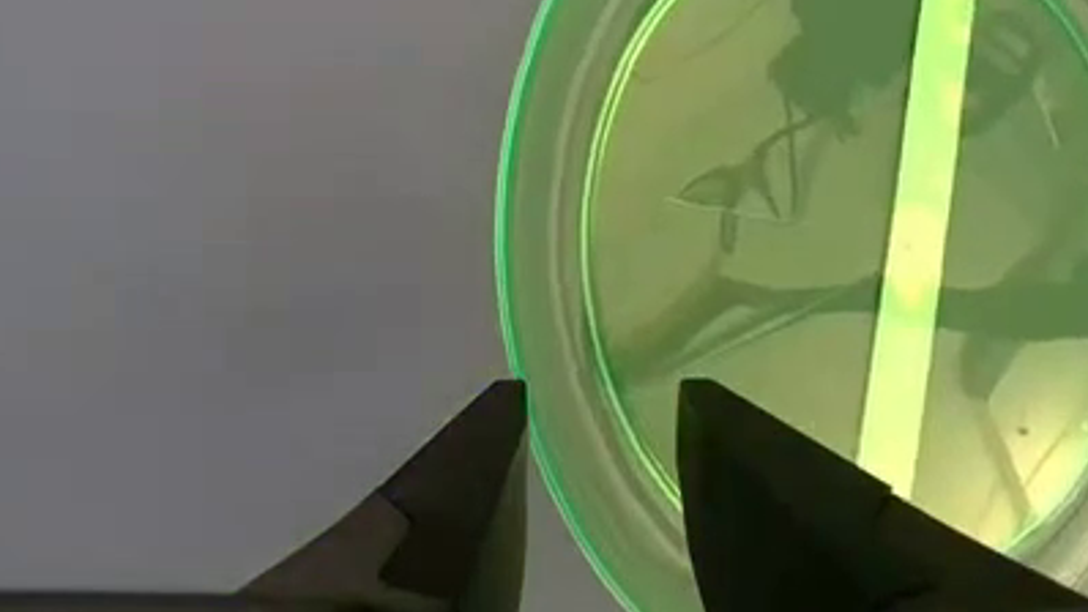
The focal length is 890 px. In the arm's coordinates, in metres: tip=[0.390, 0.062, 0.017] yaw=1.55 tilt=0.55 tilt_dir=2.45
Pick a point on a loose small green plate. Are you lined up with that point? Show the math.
Loose small green plate: pixel (906, 211)
Where the gripper would land: (539, 402)
Gap right in the image ≈ 0.067 m
Gap up in the image ≈ 0.030 m
Image right, in the arm's axes = (cos(yaw), sin(yaw)) = (cos(1.55), sin(1.55)) = (0.021, 1.000)
Image up, in the arm's axes = (-sin(yaw), cos(yaw)) = (-1.000, 0.021)
Move = gap right × image right + gap up × image up = 0.067 × (0.021, 1.000) + 0.030 × (-1.000, 0.021) = (-0.029, 0.068) m
Goal = tip + move = (0.390, 0.062) + (-0.029, 0.068) = (0.361, 0.130) m
Distance to move = √((-0.029)² + 0.068²) = 0.074 m
Lined up (within 0.02 m)? 0.074 ≥ 0.02, so no
